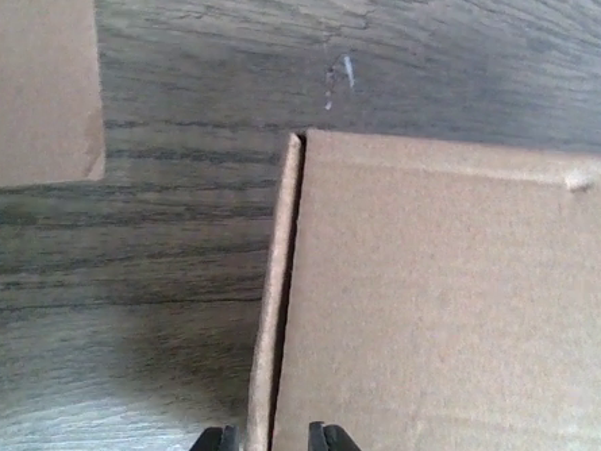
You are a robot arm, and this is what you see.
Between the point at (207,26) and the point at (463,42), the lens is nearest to the point at (207,26).
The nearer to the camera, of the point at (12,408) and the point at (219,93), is the point at (12,408).
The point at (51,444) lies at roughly 0.13 m from the camera.
